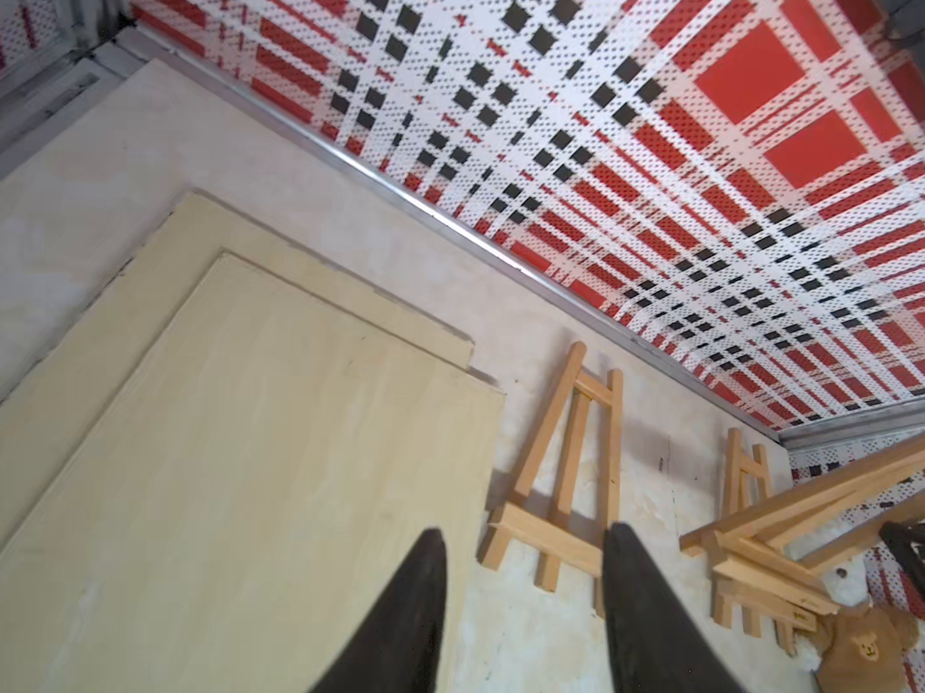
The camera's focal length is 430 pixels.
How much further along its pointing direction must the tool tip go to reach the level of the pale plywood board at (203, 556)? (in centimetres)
The pale plywood board at (203, 556): 13.1 centimetres.
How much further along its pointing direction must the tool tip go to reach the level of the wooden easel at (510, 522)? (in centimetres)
The wooden easel at (510, 522): 21.9 centimetres.
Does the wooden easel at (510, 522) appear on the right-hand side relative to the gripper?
nope
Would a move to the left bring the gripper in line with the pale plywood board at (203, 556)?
yep
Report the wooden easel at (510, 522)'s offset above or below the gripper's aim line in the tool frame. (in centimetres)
Shift 27.1 centimetres down.
